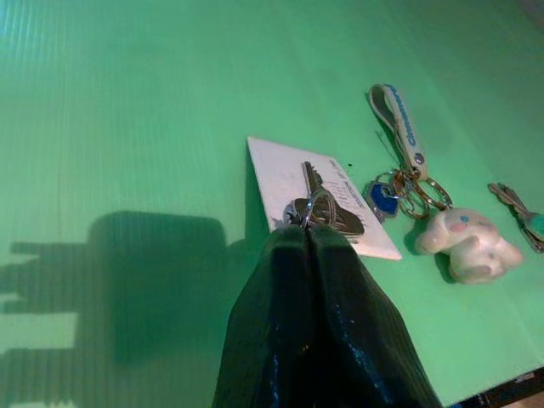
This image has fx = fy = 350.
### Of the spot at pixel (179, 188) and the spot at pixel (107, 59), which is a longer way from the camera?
Farther: the spot at pixel (107, 59)

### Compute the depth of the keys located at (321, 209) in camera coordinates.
It's roughly 6.0 in from the lens.

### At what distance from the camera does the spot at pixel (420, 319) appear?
I'd estimate 6.3 in.

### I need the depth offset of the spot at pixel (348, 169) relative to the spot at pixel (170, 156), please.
Approximately 1.4 in.

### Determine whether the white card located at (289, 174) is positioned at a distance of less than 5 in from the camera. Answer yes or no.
no

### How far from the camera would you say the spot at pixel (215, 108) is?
Around 7.2 in.

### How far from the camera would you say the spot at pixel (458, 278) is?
Maybe 6.8 in.

